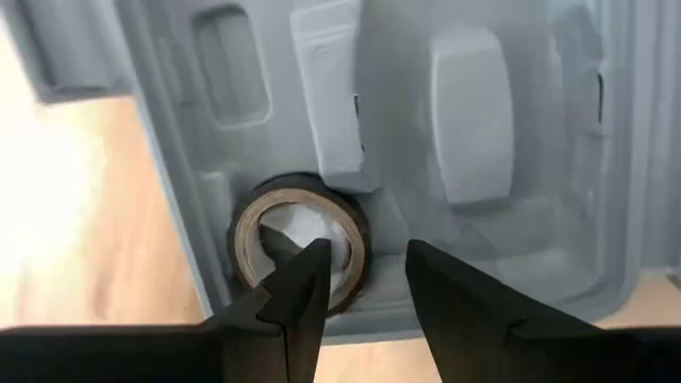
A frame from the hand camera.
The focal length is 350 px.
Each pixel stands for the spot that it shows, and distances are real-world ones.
> Please estimate how far the point at (113, 184) lies from the point at (52, 240). Reply in plain English.
Roughly 38mm.
> In this picture, how far from the camera is the point at (94, 236)? Reply in plain English.
Estimated at 126mm.
> From this vantage point, how far off is the point at (299, 180)? Reply in plain English.
Somewhere near 102mm.
> Between the point at (299, 180) and the point at (167, 83), how far is it? Reply in plain English.
47mm
> From this vantage point, how far off is the point at (422, 271)? Reply in plain English.
About 92mm.
> Need depth of the point at (322, 85) from the camera. Reply in plain English.
I'd say 89mm.
> I'm checking: the point at (113, 184) further than 200mm from the camera?
no
> How far back from the lens is the point at (52, 240)? Reply in plain English.
129mm.
